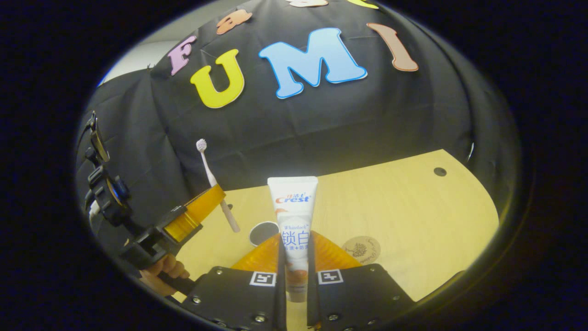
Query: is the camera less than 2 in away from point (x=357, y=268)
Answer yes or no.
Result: No.
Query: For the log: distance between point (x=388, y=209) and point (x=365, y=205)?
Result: ~2.8 in.
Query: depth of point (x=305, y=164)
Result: ~26.1 in.
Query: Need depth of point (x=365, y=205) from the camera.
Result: ~15.1 in.
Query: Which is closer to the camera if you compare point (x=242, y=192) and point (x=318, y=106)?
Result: Point (x=318, y=106).
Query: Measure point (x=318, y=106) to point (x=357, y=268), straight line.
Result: ~22.1 in.
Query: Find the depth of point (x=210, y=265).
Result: ~12.4 in.
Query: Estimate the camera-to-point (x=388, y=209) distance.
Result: ~13.2 in.
